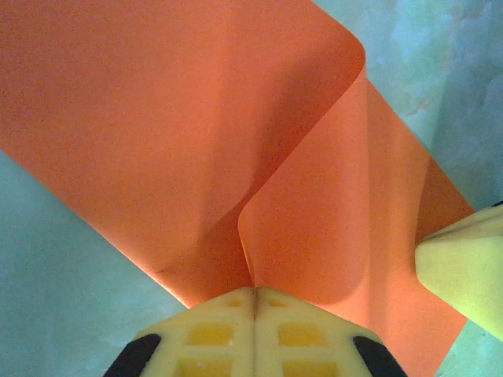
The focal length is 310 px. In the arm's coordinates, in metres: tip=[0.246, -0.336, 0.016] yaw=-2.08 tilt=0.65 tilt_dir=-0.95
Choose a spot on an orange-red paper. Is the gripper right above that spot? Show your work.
Orange-red paper: at (181, 119)
Spot straight below the gripper: (255, 284)
Offset right in the image: about -0.023 m
Offset up in the image: about 0.050 m
Image right, in the arm's axes = (cos(yaw), sin(yaw)) = (cos(-2.08), sin(-2.08)) = (-0.487, -0.873)
Image up, in the arm's axes = (-sin(yaw), cos(yaw)) = (0.873, -0.487)
Move = offset right * image right + offset up * image up = -0.023 * (-0.487, -0.873) + 0.050 * (0.873, -0.487) = (0.055, -0.004) m
New position = tip + move = (0.246, -0.336) + (0.055, -0.004) = (0.301, -0.340) m
Length of the move = sqrt(0.055^2 + (-0.004)^2) = 0.055 m
Lined up (within 0.02 m)? 0.055 >= 0.02, so no
